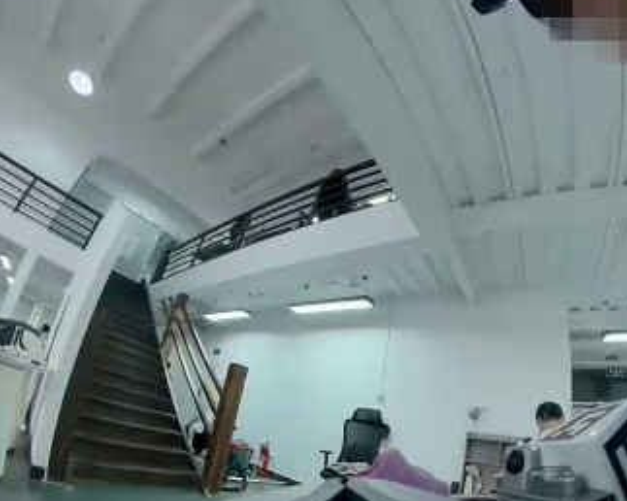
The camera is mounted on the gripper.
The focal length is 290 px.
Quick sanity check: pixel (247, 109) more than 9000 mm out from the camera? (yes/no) no
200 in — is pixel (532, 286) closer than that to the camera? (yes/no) yes
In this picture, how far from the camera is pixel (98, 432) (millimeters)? 1981 mm from the camera.
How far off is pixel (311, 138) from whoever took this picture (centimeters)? Depth: 634.2 cm.
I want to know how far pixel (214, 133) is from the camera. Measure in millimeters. About 6593 mm.
